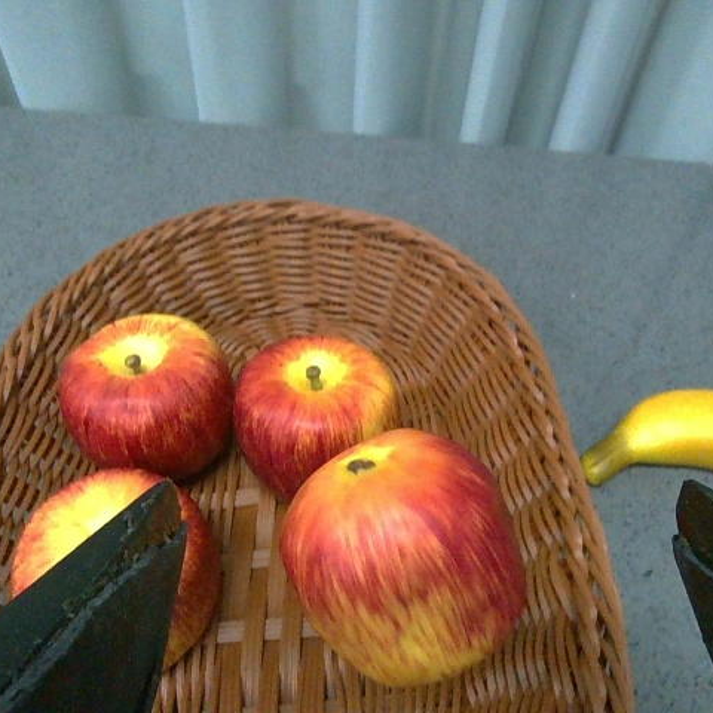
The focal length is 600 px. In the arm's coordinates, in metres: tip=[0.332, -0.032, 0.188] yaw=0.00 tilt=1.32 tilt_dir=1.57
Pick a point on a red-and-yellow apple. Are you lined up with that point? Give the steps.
Red-and-yellow apple: pixel (403, 560)
Going straight down, the gripper lands at: (380, 649)
Gap right in the picture ≈ 0.004 m
Gap up in the picture ≈ 0.016 m
Picture right, in the arm's axes = (cos(yaw), sin(yaw)) = (cos(0.00), sin(0.00)) = (1.000, 0.000)
Picture up, in the arm's axes = (-sin(yaw), cos(yaw)) = (0.000, 1.000)
Move = gap right * picture right + gap up * picture up = 0.004 * (1.000, 0.000) + 0.016 * (0.000, 1.000) = (0.004, 0.016) m
Target = tip + move = (0.332, -0.032) + (0.004, 0.016) = (0.336, -0.016) m
Length of the move = sqrt(0.004^2 + 0.016^2) = 0.016 m
Lined up (within 0.02 m)? 0.016 < 0.02, so yes
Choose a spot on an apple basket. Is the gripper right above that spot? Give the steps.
Apple basket: pixel (262, 271)
Going straight down, the gripper lands at: (380, 649)
Gap right in the picture ≈ -0.063 m
Gap up in the picture ≈ 0.224 m
Picture right, in the arm's axes = (cos(yaw), sin(yaw)) = (cos(0.00), sin(0.00)) = (1.000, 0.000)
Picture up, in the arm's axes = (-sin(yaw), cos(yaw)) = (0.000, 1.000)
Move = gap right * picture right + gap up * picture up = -0.063 * (1.000, 0.000) + 0.224 * (0.000, 1.000) = (-0.063, 0.224) m
Target = tip + move = (0.332, -0.032) + (-0.063, 0.224) = (0.269, 0.192) m
Length of the move = sqrt((-0.063)^2 + 0.224^2) = 0.233 m
Lined up (within 0.02 m)? 0.233 >= 0.02, so no
